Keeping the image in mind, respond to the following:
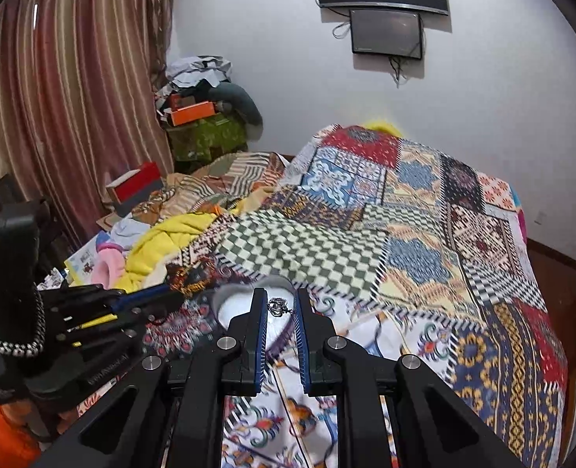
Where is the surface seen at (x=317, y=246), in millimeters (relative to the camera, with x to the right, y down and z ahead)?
(44, 18, 354)

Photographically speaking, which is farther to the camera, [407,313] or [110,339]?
[407,313]

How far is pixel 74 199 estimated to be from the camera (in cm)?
112.5

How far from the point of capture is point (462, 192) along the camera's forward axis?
551 mm

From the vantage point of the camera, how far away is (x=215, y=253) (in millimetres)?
346

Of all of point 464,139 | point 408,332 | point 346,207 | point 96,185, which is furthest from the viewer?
point 96,185

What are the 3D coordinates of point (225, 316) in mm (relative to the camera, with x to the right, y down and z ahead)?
(-72, 97, 266)

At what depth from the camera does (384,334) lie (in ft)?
0.772

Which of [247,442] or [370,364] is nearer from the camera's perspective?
[370,364]

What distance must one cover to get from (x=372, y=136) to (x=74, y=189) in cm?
171.5

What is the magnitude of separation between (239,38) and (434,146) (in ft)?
4.895

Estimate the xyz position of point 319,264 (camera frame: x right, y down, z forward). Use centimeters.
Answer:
(4.3, 4.0, 32.2)

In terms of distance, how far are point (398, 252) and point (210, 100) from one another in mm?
1509

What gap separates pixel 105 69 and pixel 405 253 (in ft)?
6.615

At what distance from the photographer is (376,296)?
275 millimetres

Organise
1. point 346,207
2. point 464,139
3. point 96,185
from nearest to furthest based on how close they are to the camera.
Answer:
point 346,207, point 464,139, point 96,185

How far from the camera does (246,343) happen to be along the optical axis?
81 mm

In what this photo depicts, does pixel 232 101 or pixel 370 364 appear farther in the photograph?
pixel 232 101

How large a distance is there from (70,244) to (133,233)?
3.776ft

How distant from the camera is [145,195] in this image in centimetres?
105.4

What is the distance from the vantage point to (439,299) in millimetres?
262

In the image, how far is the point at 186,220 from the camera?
52.4 cm

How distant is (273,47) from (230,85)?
394mm
